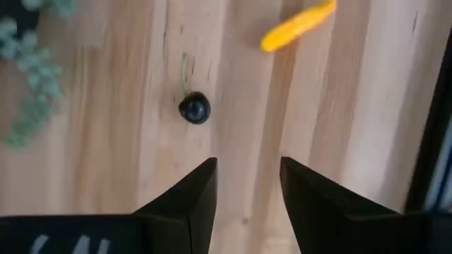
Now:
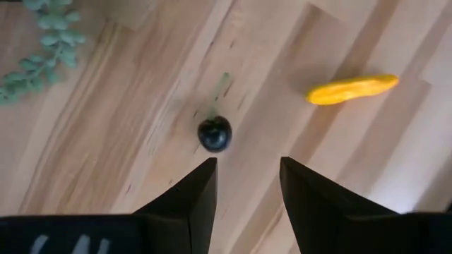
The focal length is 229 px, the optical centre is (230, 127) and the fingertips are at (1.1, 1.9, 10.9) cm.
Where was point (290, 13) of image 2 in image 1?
out of view
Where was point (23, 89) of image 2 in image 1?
[30, 129]
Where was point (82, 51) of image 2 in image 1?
[64, 81]
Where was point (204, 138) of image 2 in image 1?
[187, 114]
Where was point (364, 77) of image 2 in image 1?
[305, 9]
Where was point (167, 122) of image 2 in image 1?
[153, 115]
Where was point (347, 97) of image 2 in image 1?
[297, 32]
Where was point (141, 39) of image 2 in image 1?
[107, 53]
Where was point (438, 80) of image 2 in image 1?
out of view
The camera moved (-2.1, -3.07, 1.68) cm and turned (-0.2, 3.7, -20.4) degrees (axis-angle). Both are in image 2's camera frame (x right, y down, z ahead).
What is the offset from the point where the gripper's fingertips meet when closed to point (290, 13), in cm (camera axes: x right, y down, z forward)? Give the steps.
Match in image 1: out of view, so can't triangulate
Depth ≈ 15.8 cm
Right of the camera = (x - centre x) * depth / focal length = (290 - 230) * 15.8 / 229 = 4.1 cm
Down from the camera = (y - centre y) * depth / focal length = (13 - 127) * 15.8 / 229 = -7.9 cm
Offset = (right, down, depth) - fingertips = (4.1, -7.9, 15.8) - (1.1, 1.9, 10.9) = (3.0, -9.8, 4.9) cm
Would closing now pinch that exact spot? no
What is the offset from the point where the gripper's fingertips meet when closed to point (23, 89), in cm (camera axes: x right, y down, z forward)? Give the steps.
Match in image 1: (30, 129)
Lens distortion: small
Corrected for the turn = (30, 129) rotated by (0.2, -3.7, 20.4) degrees = (16, 51)
Disparity in y = 51 - 89 = -38 px
Pixels from centre = 51 - 127 = -76 px
Depth = (focal length * move down - pixels from centre * move ahead) / disparity = (229 * (-3.07) - (-76) * 1.68) / (-38) = (-703.03 - (-127.68)) / (-38) = -575.35 / (-38) = 15.1 cm
Right of the camera ≈ -13.8 cm
Down from the camera ≈ -2.5 cm
Offset = (right, down, depth) - fingertips = (-13.8, -2.5, 15.1) - (1.1, 1.9, 10.9) = (-14.9, -4.4, 4.2) cm
Would closing now pinch that exact spot? no
